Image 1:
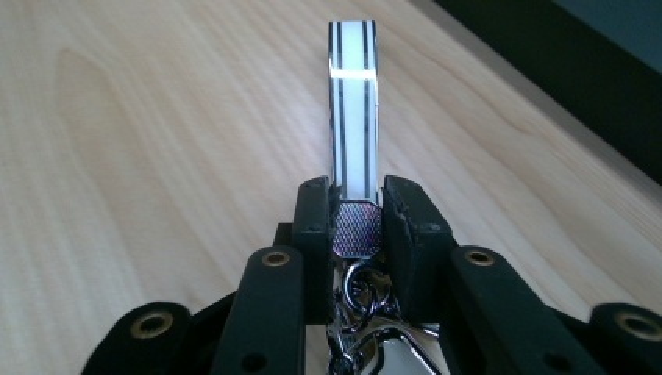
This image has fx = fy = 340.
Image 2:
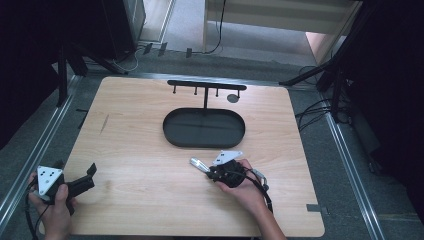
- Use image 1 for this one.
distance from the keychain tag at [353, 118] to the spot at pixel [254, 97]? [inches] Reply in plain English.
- The distance is about 2.2 in.
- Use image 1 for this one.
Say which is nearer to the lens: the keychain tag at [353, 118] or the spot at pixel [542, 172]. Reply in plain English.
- The keychain tag at [353, 118] is closer.
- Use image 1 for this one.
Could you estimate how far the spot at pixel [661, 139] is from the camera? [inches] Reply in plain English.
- The depth is 4.2 in.
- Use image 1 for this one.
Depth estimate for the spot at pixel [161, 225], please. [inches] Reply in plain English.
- 4.5 in from the camera.
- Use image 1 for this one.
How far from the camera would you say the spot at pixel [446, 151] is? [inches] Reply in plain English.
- Its depth is about 4.8 in.
